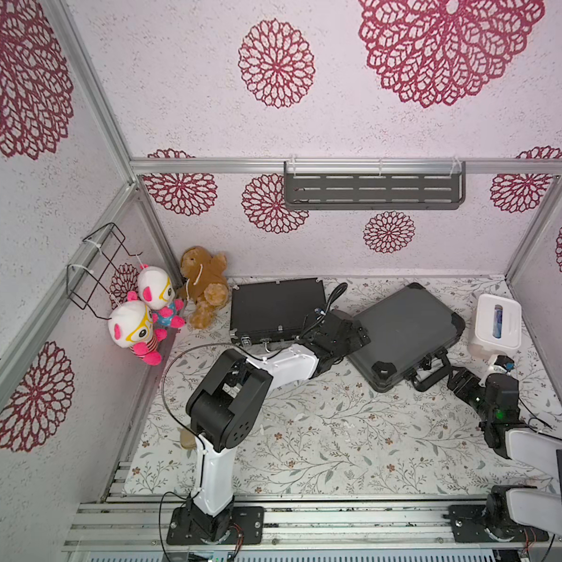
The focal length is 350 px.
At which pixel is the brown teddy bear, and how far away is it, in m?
(206, 288), 1.004 m
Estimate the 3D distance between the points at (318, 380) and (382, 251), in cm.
51.3
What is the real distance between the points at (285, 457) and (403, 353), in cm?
40.2
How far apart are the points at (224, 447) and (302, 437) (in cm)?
39.7
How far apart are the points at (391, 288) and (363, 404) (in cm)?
45.4
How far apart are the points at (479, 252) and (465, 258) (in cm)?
4.8
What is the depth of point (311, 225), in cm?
112.3
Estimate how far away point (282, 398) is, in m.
0.95
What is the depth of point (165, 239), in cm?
112.3
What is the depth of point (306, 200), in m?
1.05
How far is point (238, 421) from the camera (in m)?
0.51
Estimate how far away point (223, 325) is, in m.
1.11
